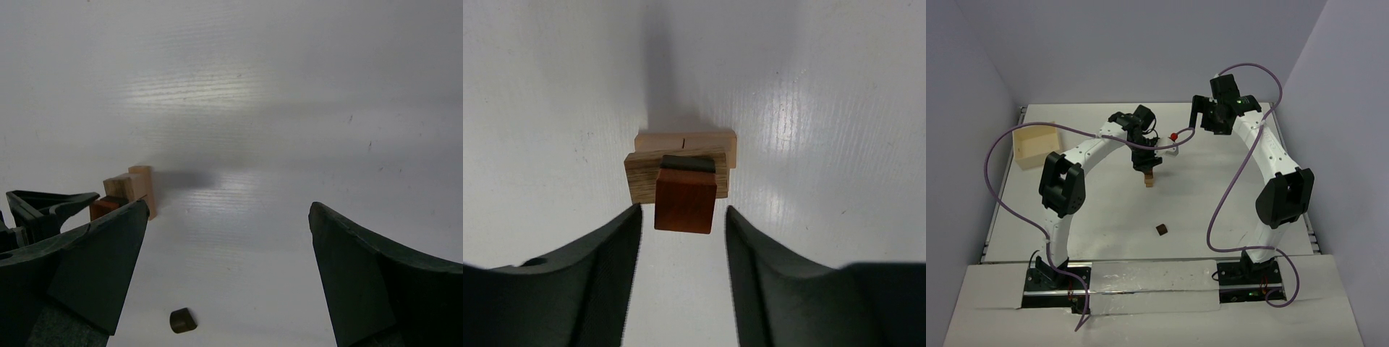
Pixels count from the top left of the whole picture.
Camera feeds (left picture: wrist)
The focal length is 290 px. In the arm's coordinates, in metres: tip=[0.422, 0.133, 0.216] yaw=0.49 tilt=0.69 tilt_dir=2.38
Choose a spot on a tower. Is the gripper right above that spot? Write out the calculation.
Tower: pixel (130, 186)
Spot straight below the gripper: (278, 150)
Offset right in the picture ≈ -0.168 m
Offset up in the picture ≈ -0.042 m
Picture right, in the arm's axes = (cos(yaw), sin(yaw)) = (cos(0.49), sin(0.49)) = (0.882, 0.471)
Picture up, in the arm's axes = (-sin(yaw), cos(yaw)) = (-0.471, 0.882)
Move = offset right × picture right + offset up × picture up = -0.168 × (0.882, 0.471) + (-0.042) × (-0.471, 0.882) = (-0.128, -0.116) m
Target = tip + move = (0.422, 0.133) + (-0.128, -0.116) = (0.294, 0.017) m
Length of the move = √((-0.128)² + (-0.116)²) = 0.173 m
Lined up (within 0.02 m)? 0.173 ≥ 0.02, so no
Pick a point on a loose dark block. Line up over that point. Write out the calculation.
Loose dark block: pixel (183, 319)
Spot straight below the gripper: (278, 150)
Offset right in the picture ≈ -0.133 m
Offset up in the picture ≈ -0.258 m
Picture right, in the arm's axes = (cos(yaw), sin(yaw)) = (cos(0.49), sin(0.49)) = (0.882, 0.471)
Picture up, in the arm's axes = (-sin(yaw), cos(yaw)) = (-0.471, 0.882)
Move = offset right × picture right + offset up × picture up = -0.133 × (0.882, 0.471) + (-0.258) × (-0.471, 0.882) = (0.004, -0.290) m
Target = tip + move = (0.422, 0.133) + (0.004, -0.290) = (0.426, -0.157) m
Length of the move = √(0.004² + (-0.290)²) = 0.290 m
Already lined up (within 0.02 m)? 0.290 ≥ 0.02, so no
